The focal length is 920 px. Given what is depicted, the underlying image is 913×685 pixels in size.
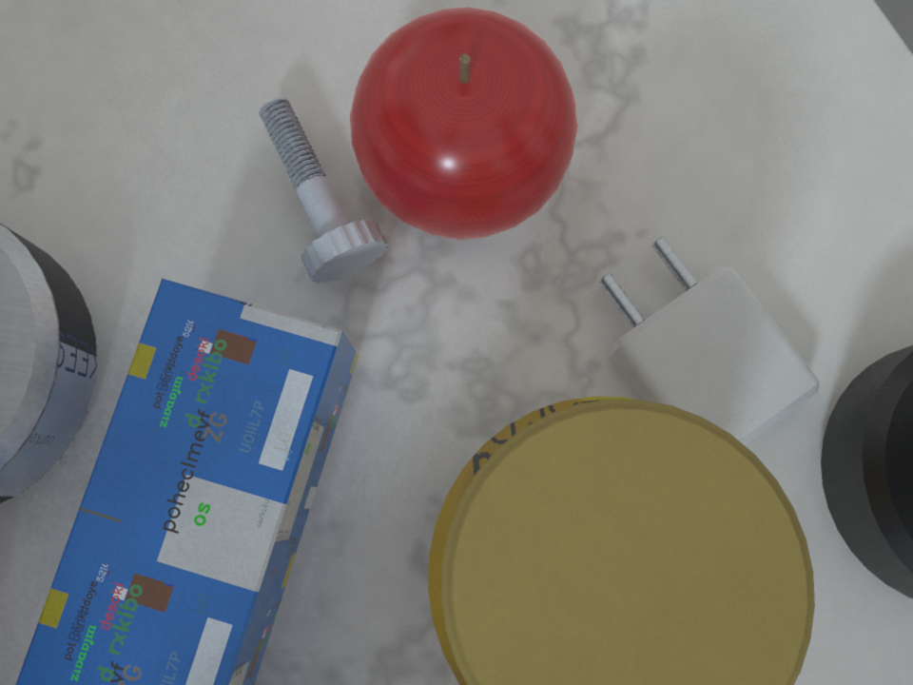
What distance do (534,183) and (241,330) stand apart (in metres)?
0.08

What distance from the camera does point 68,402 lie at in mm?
249

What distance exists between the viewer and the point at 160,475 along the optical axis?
0.22 meters

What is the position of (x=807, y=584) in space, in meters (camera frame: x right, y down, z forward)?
(0.057, 0.039, 0.149)

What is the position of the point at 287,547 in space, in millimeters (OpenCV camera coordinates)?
(-44, 54, 243)

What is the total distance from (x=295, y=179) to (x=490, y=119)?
2.68 inches

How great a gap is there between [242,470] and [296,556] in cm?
4.6

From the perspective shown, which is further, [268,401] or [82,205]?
[82,205]

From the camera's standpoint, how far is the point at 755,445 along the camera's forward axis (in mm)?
265

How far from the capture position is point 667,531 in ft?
0.49

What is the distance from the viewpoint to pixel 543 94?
0.23 m

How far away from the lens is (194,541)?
0.22 meters

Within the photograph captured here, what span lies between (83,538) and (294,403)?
0.194 feet

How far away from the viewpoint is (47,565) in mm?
259

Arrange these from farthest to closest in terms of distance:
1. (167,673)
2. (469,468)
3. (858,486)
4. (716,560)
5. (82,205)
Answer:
(82,205), (858,486), (167,673), (469,468), (716,560)

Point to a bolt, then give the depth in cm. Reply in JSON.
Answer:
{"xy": [320, 203], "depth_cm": 26.1}

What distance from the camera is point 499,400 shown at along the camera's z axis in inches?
10.54

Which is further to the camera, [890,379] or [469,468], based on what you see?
[890,379]
